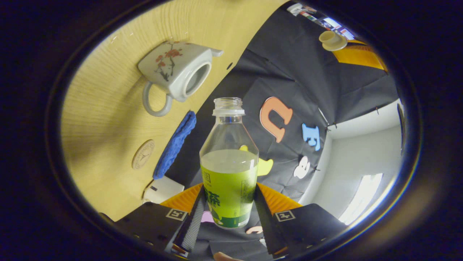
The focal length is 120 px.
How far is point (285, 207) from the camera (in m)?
0.077
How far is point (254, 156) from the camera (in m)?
0.111
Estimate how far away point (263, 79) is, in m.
0.826
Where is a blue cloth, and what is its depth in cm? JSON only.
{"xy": [188, 122], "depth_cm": 42.7}
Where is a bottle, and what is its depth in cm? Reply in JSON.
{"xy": [229, 160], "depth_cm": 10.3}
